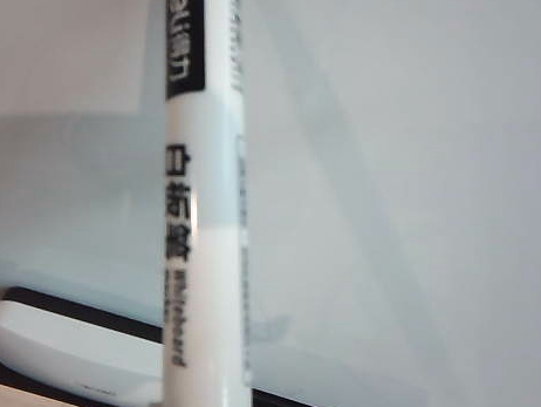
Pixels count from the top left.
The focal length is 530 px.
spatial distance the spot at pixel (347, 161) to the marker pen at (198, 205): 9.3 cm.
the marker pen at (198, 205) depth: 9.2 cm.
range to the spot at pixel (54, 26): 15.6 cm.
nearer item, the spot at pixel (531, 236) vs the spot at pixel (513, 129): The spot at pixel (513, 129).
